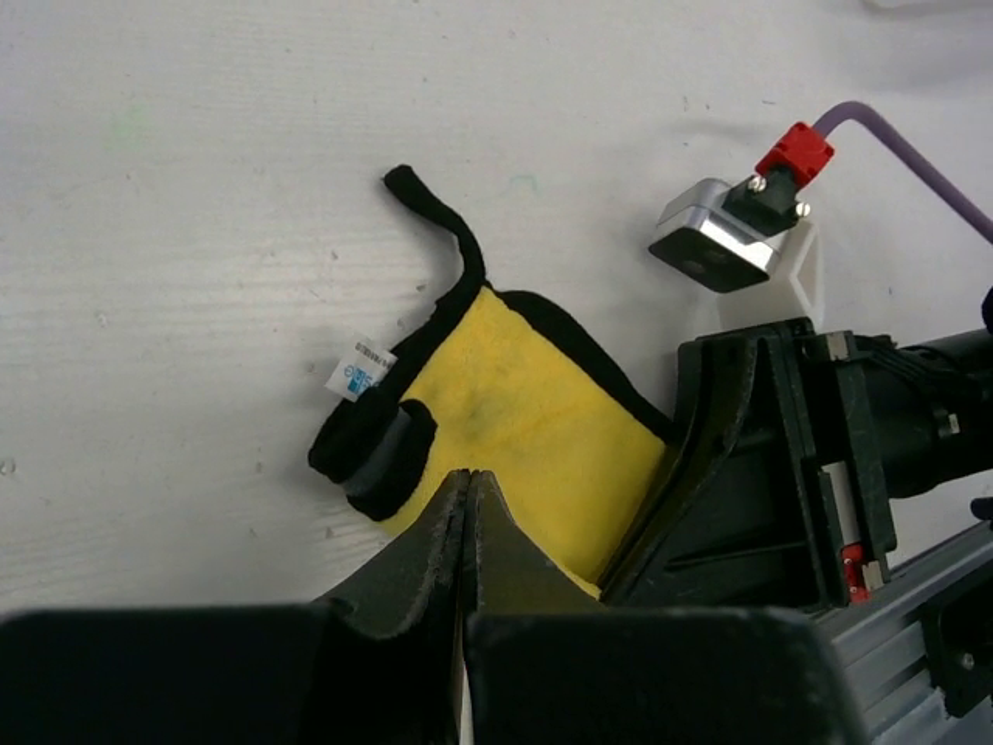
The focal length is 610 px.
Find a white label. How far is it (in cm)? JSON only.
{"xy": [363, 365], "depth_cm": 21.1}
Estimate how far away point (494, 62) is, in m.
0.244
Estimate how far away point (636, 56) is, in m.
0.280
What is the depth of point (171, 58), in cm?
18.9
